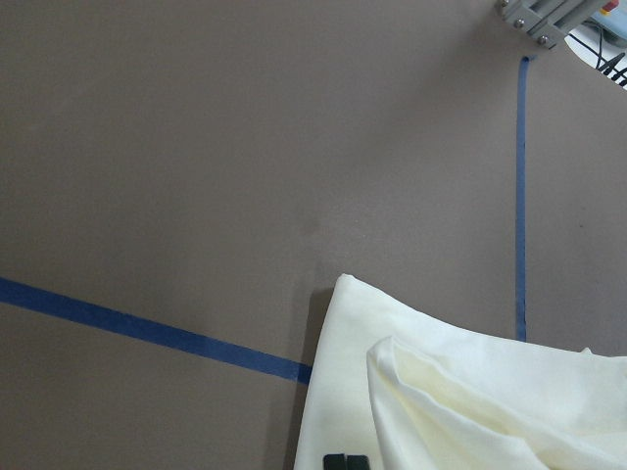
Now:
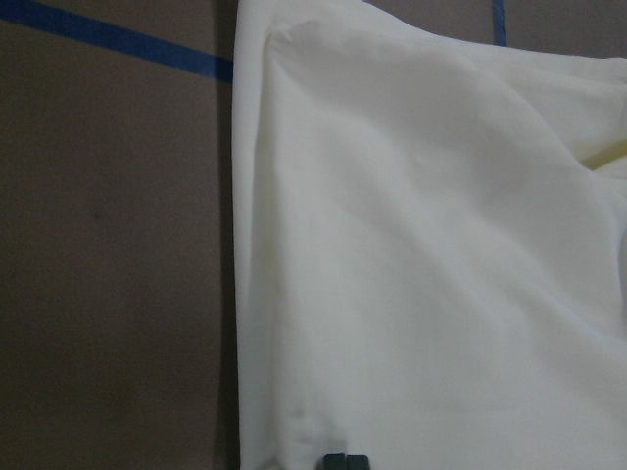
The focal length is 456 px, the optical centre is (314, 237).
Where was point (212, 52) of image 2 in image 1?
[298, 360]
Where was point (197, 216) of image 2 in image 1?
out of view
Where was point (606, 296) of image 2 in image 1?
out of view
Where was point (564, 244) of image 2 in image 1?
out of view
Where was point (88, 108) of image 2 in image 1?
[210, 414]
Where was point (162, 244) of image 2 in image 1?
out of view
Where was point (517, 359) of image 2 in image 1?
out of view
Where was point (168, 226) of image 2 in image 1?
out of view
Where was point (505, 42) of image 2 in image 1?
[524, 333]
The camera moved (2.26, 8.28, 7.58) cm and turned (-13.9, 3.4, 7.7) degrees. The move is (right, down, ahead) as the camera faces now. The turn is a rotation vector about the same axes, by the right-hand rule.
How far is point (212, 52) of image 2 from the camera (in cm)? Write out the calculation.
Same point in image 1: (298, 360)
Lens distortion: small
Corrected for the turn = (298, 360) rotated by (13.9, -3.4, -7.7) degrees = (281, 250)
Parallax in y = 250 - 52 = 198 px
Pixels from centre = 250 - 237 = 13 px
Depth = (focal length * move down - pixels from centre * move ahead) / parallax = (456 * 8.28 - 13 * 7.58) / 198 = (3775.68 - 98.54) / 198 = 3677.14 / 198 = 18.6 cm
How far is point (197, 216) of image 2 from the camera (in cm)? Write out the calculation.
Same point in image 1: out of view, so can't triangulate
Depth by eye ~ 16.9 cm
